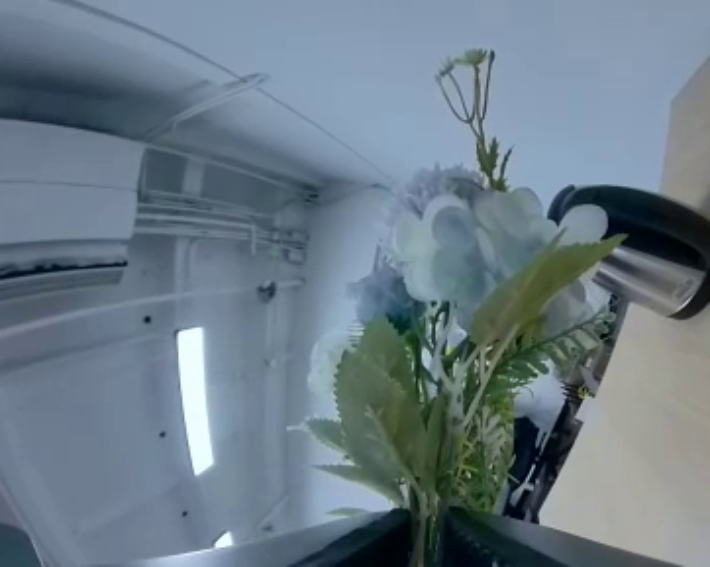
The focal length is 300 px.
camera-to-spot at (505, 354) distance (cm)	9.3
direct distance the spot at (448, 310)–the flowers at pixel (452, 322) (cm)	0.5
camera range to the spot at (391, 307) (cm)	11.1
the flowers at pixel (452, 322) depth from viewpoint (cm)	9.9
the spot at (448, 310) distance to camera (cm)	10.2
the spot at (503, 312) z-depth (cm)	9.1
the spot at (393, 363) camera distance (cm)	10.1
